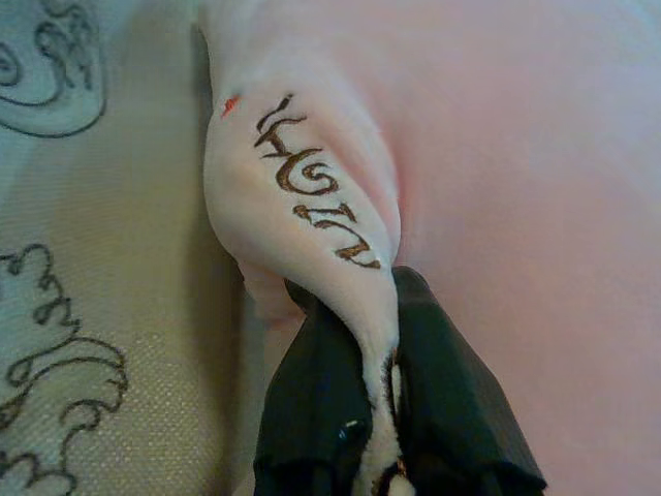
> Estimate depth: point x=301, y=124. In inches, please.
It's roughly 3.7 inches from the lens.
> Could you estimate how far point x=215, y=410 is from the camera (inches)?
It's 4.6 inches away.
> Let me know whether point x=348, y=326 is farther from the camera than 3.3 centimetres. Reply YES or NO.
YES
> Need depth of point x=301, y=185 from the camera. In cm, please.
Maybe 8.4 centimetres.
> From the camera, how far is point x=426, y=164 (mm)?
106 millimetres from the camera.
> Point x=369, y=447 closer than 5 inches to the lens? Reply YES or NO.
YES
